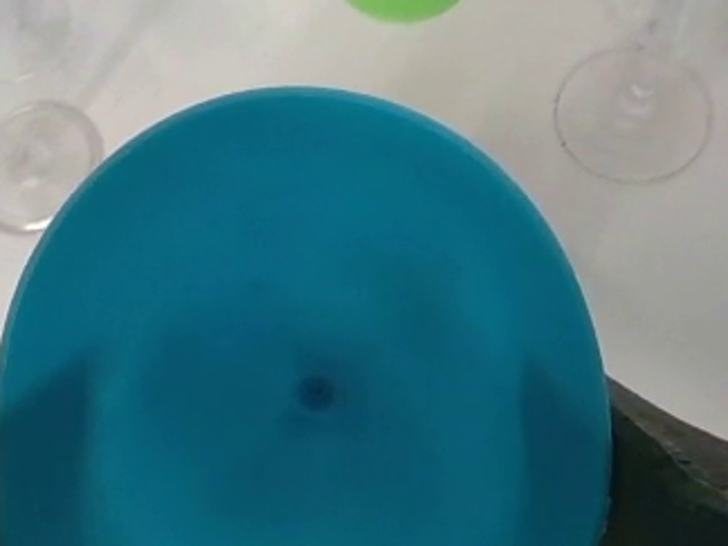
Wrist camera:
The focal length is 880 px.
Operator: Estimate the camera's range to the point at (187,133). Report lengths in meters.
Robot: 0.110 meters
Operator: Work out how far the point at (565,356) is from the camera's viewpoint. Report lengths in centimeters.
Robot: 11.1 centimeters
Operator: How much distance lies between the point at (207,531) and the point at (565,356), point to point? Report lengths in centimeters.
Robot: 5.2 centimeters
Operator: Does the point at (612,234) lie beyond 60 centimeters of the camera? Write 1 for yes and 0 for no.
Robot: 0
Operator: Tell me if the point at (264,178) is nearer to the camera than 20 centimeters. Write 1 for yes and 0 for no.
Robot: 1
